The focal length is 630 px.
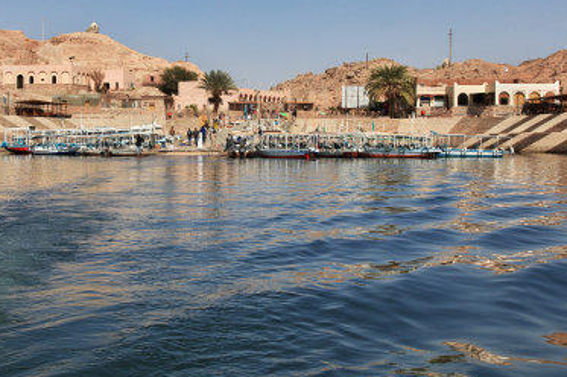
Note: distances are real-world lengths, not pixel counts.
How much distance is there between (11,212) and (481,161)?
4237 centimetres

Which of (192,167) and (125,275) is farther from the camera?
(192,167)

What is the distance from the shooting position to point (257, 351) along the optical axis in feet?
23.2

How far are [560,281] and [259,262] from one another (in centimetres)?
517

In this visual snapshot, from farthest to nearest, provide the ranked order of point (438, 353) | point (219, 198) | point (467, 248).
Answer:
point (219, 198), point (467, 248), point (438, 353)

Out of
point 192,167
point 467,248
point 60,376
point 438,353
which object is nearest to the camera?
point 60,376

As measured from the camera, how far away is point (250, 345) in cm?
728

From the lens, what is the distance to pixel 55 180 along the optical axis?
3078cm

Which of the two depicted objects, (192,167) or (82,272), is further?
(192,167)

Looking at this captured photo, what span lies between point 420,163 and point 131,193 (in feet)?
108

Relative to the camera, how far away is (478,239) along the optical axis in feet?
51.6

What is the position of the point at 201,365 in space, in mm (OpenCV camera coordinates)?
(-859, 1831, 6599)

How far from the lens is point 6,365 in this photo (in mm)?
6343

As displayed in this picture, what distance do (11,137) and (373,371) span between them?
62.6 meters

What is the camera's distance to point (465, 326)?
834 centimetres

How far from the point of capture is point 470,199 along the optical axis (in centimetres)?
2497

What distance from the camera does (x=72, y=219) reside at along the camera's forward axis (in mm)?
17274

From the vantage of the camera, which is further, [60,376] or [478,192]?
[478,192]

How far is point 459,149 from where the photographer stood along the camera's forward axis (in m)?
60.6

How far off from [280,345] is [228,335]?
2.22 feet

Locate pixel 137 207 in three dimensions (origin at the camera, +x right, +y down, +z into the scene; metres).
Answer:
(-4.81, 0.63, 20.45)

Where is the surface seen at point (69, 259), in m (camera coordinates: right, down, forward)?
(-4.18, 1.39, 12.02)

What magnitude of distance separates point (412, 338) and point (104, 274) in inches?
214
